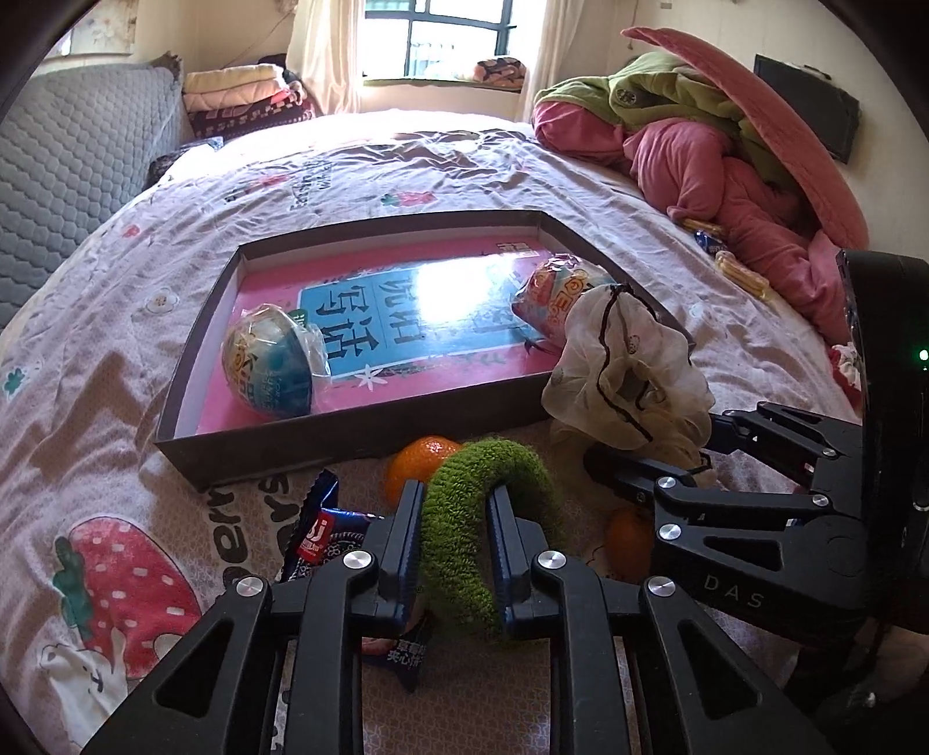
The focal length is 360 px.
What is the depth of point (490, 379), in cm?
19.6
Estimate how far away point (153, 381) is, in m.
0.183
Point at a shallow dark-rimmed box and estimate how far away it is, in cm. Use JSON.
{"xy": [220, 457], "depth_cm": 13.5}
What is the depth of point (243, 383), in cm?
13.8
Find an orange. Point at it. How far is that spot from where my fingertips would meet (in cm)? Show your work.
Where the fingertips would meet: at (458, 491), depth ≈ 13.1 cm
Orange: at (417, 462), depth ≈ 13.2 cm
Forward = object depth - fingertip depth = 13.2 - 13.1 = 0.1 cm
Right of the fingertips ≈ -1.5 cm
Down from the fingertips ≈ -1.1 cm
Straight-line distance = sqrt(forward^2 + right^2 + down^2) = sqrt(0.1^2 + (-1.5)^2 + (-1.1)^2) = 1.9 cm
